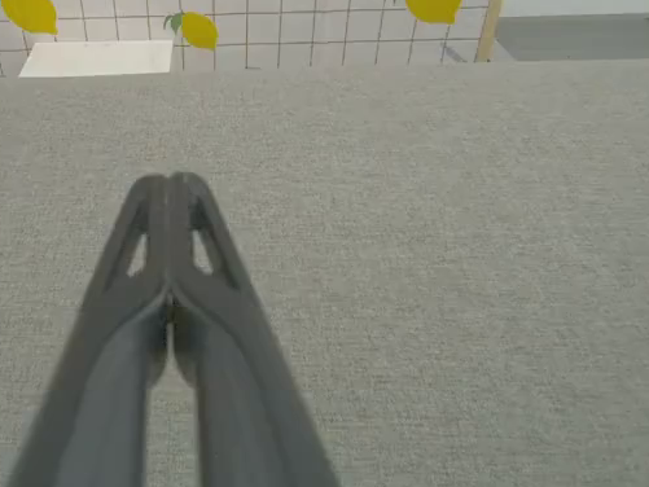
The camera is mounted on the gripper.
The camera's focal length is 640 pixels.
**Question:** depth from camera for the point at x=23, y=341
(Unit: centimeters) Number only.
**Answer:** 25.6

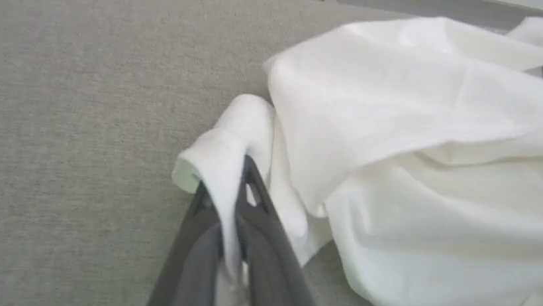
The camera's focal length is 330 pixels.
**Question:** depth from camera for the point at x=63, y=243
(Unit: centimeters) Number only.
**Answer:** 13.2

